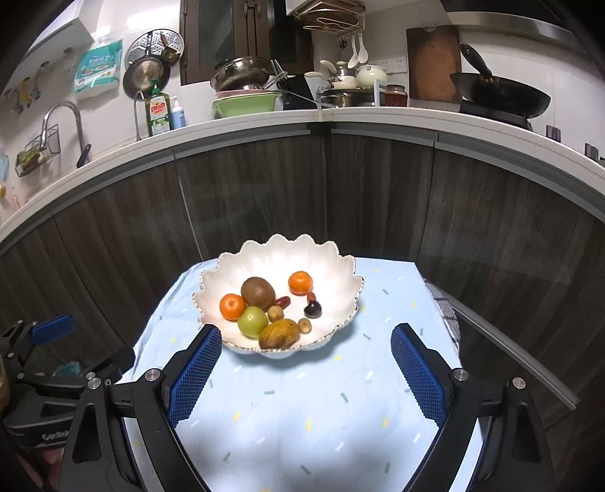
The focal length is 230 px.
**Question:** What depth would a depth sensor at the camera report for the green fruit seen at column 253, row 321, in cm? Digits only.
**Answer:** 33.5

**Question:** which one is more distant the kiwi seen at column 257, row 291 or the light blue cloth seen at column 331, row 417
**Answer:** kiwi

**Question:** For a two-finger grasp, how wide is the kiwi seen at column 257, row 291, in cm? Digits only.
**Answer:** 5.1

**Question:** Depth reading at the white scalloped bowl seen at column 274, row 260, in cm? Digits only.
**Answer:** 48.6

